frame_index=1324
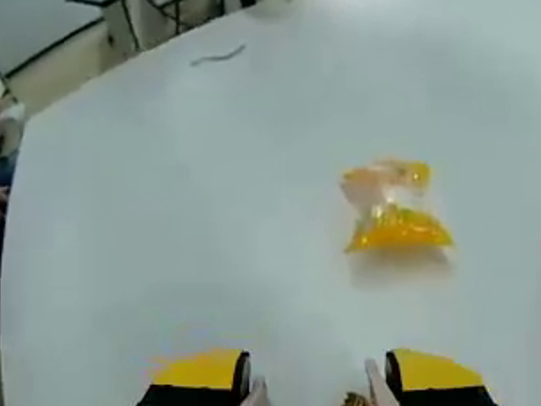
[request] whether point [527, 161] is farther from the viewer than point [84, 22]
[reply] No.
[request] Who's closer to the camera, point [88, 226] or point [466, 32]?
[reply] Point [88, 226].
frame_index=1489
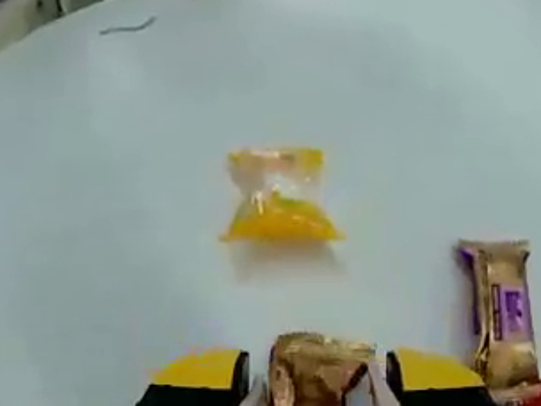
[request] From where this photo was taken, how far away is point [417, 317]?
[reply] 18.7 centimeters.
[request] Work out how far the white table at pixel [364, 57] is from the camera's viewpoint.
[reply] 39.1 centimeters.
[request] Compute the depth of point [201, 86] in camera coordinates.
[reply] 36.0 centimeters.
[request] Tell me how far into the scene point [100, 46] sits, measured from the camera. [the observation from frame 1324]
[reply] 302.9 centimeters.
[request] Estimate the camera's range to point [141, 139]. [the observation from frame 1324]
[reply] 31.9 centimeters.
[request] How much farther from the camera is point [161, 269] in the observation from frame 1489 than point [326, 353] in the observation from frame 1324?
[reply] 5.6 centimeters.
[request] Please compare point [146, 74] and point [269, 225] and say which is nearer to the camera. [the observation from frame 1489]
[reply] Point [269, 225].
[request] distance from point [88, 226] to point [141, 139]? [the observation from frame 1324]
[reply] 9.6 centimeters.
